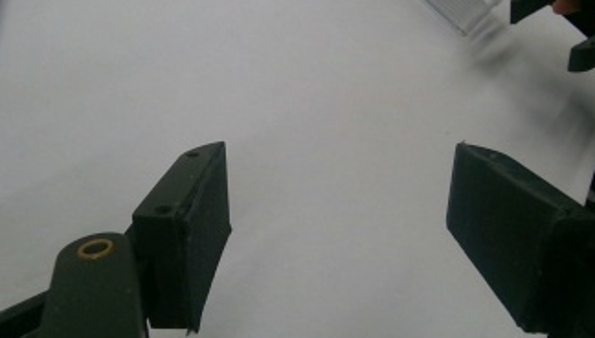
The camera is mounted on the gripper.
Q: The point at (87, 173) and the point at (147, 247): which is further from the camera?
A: The point at (87, 173)
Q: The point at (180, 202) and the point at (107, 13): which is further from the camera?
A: The point at (107, 13)
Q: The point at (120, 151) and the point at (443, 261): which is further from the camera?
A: The point at (443, 261)
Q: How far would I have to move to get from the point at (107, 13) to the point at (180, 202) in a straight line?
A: Around 175 mm
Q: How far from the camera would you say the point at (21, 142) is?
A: Around 156 mm
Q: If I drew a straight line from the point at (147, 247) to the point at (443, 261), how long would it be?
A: Around 183 mm
